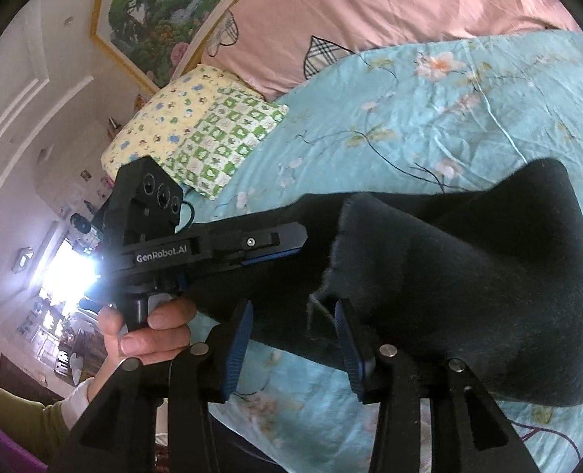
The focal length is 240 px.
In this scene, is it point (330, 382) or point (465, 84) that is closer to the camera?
point (330, 382)

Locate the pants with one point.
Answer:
(470, 282)

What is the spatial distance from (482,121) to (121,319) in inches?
15.57

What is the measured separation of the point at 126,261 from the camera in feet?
0.385

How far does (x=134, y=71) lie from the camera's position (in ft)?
3.597

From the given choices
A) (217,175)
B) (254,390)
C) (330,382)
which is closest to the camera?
(330,382)

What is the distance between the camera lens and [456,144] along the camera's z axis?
0.197m

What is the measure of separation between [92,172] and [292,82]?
3.006 meters

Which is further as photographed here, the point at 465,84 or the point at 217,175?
the point at 217,175

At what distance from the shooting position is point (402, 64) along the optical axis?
357 mm

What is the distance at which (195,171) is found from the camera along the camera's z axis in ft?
1.955

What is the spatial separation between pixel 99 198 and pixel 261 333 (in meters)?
3.254

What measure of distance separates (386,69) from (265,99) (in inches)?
17.51

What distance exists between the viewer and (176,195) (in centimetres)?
22.3

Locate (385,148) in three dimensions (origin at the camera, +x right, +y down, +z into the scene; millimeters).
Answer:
(117, -112, 271)

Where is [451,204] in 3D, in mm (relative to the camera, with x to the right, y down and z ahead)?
(106, -22, 133)

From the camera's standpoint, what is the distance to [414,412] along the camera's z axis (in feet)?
0.150

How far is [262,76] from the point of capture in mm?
631
